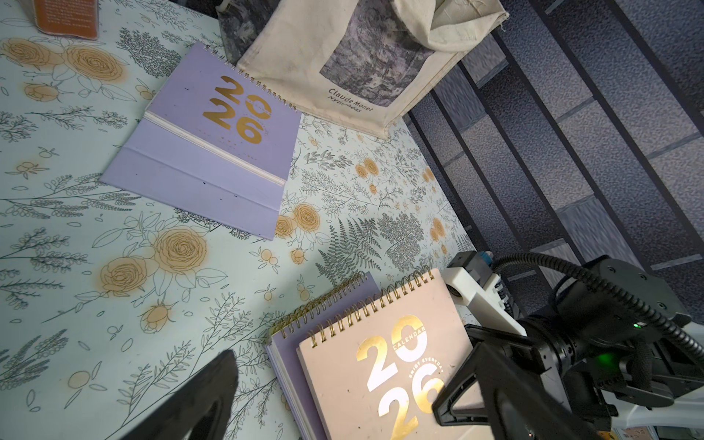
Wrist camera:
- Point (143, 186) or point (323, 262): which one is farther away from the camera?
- point (323, 262)
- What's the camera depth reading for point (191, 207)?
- roughly 24.3 cm
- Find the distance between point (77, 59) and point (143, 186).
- roughly 13.4 cm
